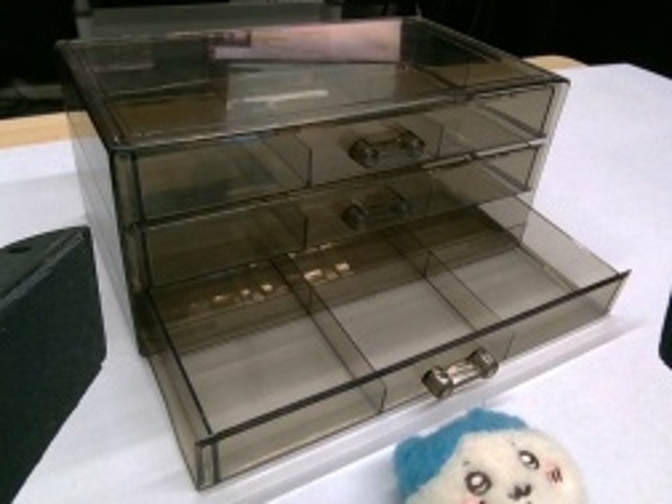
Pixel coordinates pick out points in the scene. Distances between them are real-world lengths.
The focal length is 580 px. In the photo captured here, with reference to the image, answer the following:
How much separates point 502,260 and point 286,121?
169 mm

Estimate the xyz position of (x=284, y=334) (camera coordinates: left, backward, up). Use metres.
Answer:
(0.025, -0.275, -0.039)

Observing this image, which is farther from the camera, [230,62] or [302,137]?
[230,62]

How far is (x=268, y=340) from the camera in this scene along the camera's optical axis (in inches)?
10.69

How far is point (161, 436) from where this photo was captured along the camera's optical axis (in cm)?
22.9

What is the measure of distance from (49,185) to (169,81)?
0.399 ft

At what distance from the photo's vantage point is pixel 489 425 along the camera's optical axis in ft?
0.684

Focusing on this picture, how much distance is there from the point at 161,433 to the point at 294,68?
21.8 cm

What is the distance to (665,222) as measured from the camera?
39.3 centimetres

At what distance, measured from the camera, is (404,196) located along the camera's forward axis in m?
0.286

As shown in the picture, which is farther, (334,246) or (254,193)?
(334,246)

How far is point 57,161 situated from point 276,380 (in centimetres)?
24.5

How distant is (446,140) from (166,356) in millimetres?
162

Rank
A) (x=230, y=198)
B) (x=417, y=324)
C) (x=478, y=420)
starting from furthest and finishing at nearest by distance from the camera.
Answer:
(x=417, y=324) > (x=230, y=198) > (x=478, y=420)

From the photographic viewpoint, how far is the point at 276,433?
212mm

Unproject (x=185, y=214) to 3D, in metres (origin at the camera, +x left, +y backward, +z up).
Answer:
(0.060, -0.230, 0.015)

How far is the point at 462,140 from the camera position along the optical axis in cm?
28.5

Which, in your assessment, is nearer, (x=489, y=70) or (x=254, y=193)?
(x=254, y=193)

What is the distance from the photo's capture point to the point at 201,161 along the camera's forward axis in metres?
0.221

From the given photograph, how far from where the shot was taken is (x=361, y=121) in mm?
248

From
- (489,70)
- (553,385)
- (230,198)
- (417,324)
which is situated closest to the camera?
(230,198)

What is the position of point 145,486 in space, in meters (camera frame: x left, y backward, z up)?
(0.069, -0.212, -0.086)

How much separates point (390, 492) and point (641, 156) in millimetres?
393
